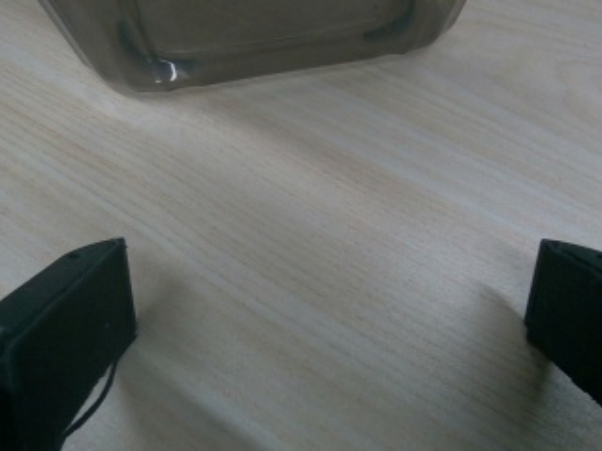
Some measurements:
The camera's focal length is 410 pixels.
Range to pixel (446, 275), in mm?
103 mm

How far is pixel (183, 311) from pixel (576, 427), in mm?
90 mm

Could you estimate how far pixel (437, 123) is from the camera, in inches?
4.9 in

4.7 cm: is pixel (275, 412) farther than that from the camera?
yep

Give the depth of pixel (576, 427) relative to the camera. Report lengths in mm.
88 mm

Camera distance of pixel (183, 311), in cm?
9.7 cm

